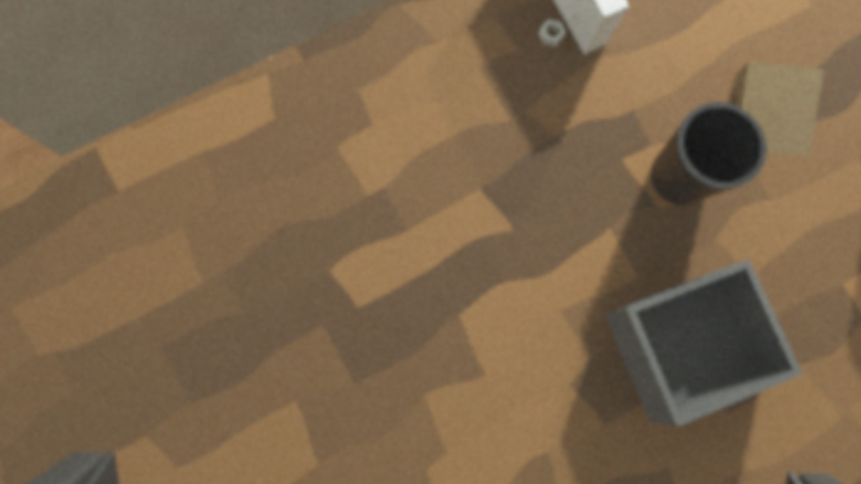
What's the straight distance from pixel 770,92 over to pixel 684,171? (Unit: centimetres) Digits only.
10.5

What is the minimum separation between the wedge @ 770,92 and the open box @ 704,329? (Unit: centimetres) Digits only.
7.5

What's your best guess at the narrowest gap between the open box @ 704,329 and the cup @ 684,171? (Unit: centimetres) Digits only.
3.7

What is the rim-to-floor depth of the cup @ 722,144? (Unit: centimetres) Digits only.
5.8

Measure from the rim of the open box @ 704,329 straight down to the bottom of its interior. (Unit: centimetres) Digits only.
4.0

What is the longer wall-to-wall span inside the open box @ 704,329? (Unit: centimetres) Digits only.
6.3

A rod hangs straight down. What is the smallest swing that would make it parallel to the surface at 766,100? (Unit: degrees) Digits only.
70

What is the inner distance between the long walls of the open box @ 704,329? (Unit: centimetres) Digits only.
5.4

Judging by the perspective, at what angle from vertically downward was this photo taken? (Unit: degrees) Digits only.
10

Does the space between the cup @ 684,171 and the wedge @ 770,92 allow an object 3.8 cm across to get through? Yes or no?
no

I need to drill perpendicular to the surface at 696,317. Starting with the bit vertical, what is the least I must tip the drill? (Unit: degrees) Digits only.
0

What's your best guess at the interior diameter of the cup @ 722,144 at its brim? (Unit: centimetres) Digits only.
4.0

